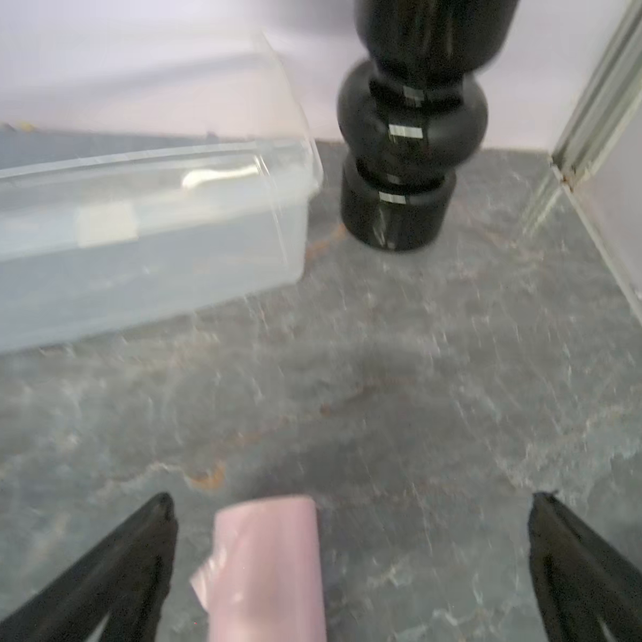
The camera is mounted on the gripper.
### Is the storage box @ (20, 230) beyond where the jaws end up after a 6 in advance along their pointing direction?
No.

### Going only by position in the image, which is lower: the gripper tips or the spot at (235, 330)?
The gripper tips.

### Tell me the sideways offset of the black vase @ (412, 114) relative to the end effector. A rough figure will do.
Right: 4 cm.

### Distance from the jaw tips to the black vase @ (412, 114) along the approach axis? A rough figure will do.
19 cm.

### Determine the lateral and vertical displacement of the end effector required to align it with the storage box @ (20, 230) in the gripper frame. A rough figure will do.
Left: 15 cm / up: 5 cm.

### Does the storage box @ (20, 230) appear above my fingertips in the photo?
Yes.

